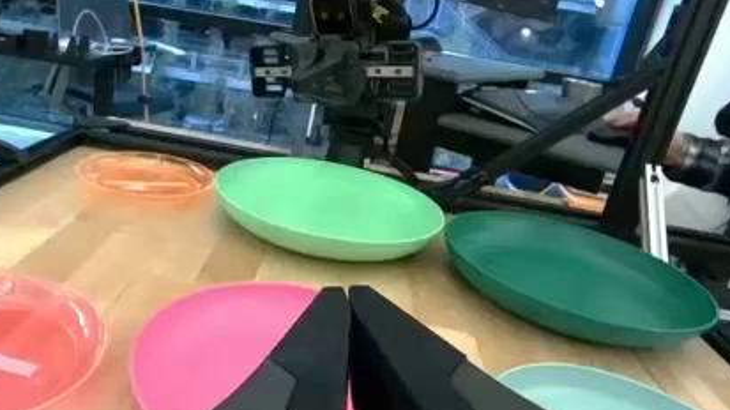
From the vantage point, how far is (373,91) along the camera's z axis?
59.6 centimetres

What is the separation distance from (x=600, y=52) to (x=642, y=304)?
2.972 meters

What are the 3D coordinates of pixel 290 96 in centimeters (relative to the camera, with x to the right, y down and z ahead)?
(-8.0, -11.5, 60.1)

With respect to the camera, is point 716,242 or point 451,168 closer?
point 716,242

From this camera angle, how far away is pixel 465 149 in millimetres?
1071

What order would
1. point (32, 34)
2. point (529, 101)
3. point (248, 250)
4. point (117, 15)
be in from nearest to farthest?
1. point (248, 250)
2. point (529, 101)
3. point (32, 34)
4. point (117, 15)

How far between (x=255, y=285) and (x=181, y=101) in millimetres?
2918

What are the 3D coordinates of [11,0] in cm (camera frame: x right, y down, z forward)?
(-157.5, -91.5, 236.2)

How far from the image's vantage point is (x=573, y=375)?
17.11 inches

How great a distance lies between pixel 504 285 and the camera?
513 millimetres

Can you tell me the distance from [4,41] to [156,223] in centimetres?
173.8

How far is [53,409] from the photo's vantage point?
1.006 ft

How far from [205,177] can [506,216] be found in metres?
0.363

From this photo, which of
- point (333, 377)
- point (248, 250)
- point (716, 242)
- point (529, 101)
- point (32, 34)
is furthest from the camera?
point (32, 34)

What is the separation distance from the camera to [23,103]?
124.51 inches

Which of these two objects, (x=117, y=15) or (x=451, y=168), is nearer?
(x=451, y=168)

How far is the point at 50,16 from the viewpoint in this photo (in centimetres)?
209.3

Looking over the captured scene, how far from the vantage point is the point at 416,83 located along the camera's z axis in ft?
1.926

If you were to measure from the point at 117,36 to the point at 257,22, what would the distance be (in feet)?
3.226

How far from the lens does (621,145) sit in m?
1.054

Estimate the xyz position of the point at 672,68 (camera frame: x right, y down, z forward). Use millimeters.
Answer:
(349, -158, 707)

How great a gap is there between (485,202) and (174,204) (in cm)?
40.6

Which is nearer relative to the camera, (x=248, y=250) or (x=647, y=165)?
(x=248, y=250)
